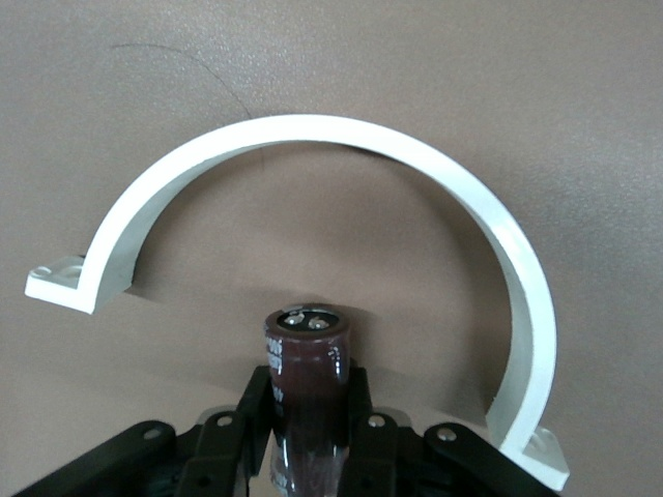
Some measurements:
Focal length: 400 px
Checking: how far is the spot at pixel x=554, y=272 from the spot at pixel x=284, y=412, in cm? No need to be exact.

11 cm.

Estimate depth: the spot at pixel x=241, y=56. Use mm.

133 mm.

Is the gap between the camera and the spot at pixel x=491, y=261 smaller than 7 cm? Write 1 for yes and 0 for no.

0

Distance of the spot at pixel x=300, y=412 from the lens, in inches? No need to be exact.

5 in.

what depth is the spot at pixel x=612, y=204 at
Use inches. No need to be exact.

5 in.

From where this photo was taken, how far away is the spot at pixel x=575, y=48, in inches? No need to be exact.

5 in.

